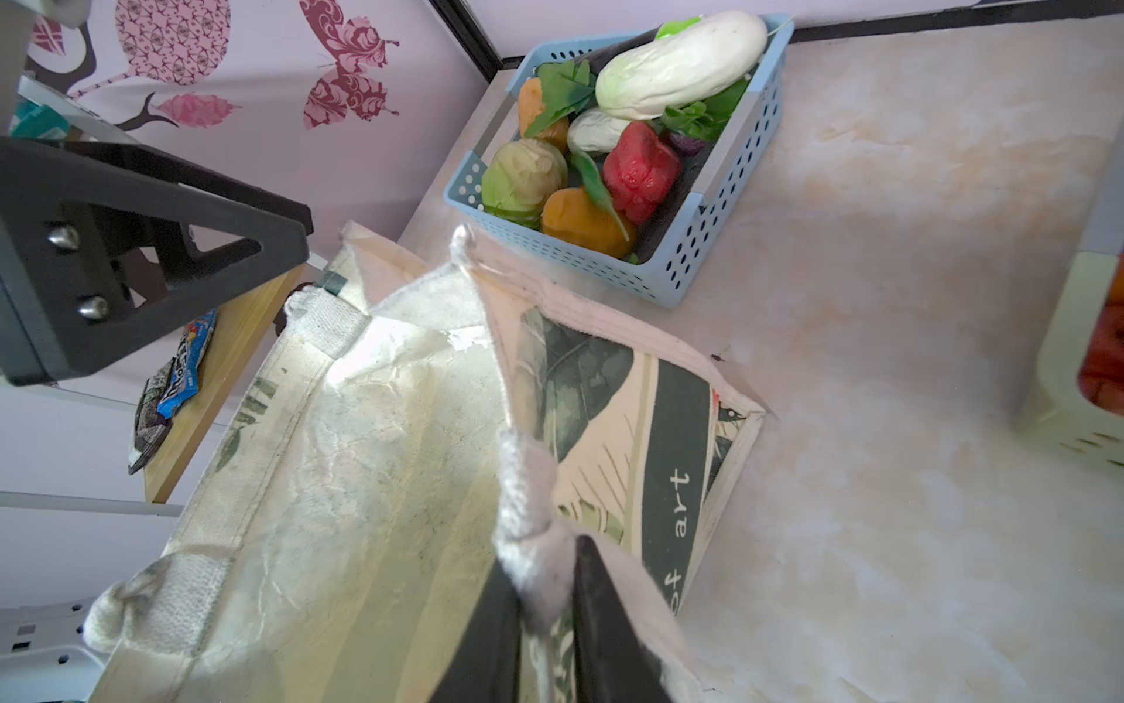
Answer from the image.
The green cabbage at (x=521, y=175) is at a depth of 395 mm.
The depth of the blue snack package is 429 mm.
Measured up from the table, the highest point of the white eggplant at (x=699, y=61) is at 110 mm.
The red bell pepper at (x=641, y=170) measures 59 mm across.
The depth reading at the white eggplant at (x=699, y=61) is 289 mm.
